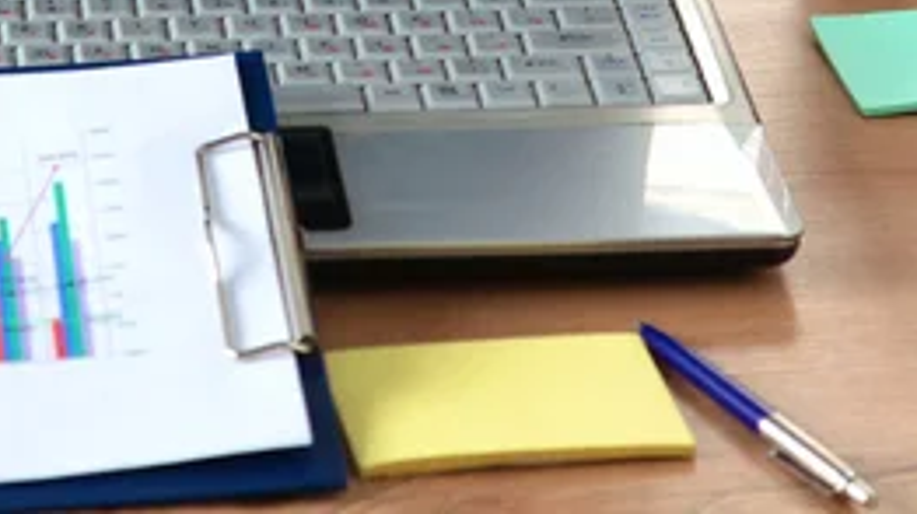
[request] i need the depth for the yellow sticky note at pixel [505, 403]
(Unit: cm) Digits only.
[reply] 134.3
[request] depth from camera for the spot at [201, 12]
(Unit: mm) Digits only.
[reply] 1529
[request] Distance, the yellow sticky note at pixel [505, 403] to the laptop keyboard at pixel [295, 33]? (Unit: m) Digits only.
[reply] 0.208
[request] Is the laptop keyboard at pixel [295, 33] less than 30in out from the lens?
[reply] No.
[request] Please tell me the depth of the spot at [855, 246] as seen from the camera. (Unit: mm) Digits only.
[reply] 1435
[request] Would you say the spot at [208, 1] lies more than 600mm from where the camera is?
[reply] Yes.
